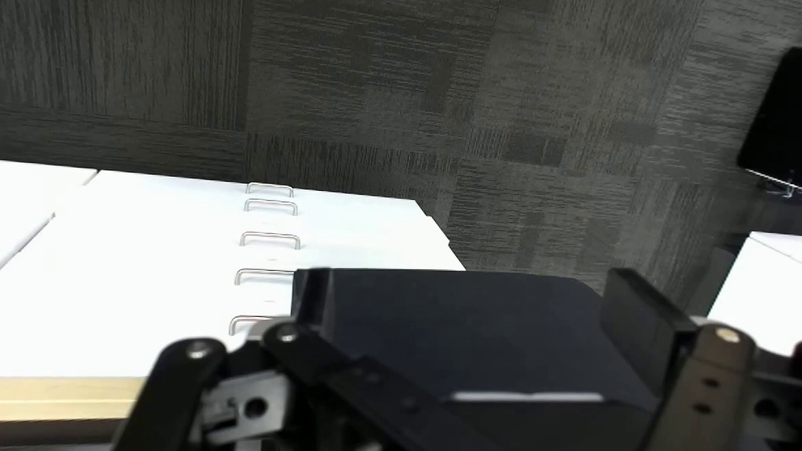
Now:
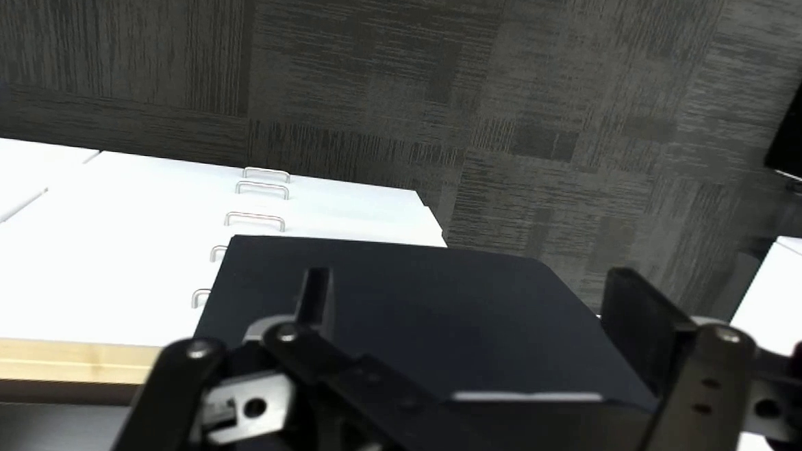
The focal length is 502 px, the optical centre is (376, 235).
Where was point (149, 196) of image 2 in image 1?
[159, 217]
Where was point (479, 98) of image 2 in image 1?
[472, 108]
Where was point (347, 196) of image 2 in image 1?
[352, 208]
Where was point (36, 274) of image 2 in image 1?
[67, 307]
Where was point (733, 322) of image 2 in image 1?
[712, 316]
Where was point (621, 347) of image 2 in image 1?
on the gripper
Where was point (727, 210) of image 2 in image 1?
[703, 208]
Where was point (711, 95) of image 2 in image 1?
[688, 100]
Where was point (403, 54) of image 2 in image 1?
[399, 66]
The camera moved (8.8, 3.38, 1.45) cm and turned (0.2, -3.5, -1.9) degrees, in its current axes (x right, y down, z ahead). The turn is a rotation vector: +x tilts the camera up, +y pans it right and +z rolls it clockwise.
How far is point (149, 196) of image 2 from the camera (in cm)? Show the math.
Match in image 1: (159, 217)
Lens distortion: small
With the camera's turn undone = (159, 217) rotated by (-0.2, 3.5, 1.9) degrees = (195, 213)
Shift in x = 195 − 149 = 46 px
Pixels from centre = 195 − 376 = -181 px
Depth = (focal length × move right − pixels from centre × move ahead) / shift = (502 × 8.8 − (-181) × 1.45) / 46 = (4417.6 − (-262.45)) / 46 = 4680.05 / 46 = 101.7 cm
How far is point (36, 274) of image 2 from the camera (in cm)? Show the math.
Match in image 1: (67, 307)
Lens distortion: small
With the camera's turn undone = (67, 307) rotated by (-0.2, 3.5, 1.9) degrees = (106, 297)
Shift in x = 106 − 36 = 70 px
Pixels from centre = 106 − 376 = -270 px
Depth = (focal length × move right − pixels from centre × move ahead) / shift = (502 × 8.8 − (-270) × 1.45) / 70 = (4417.6 − (-391.5)) / 70 = 4809.1 / 70 = 68.7 cm
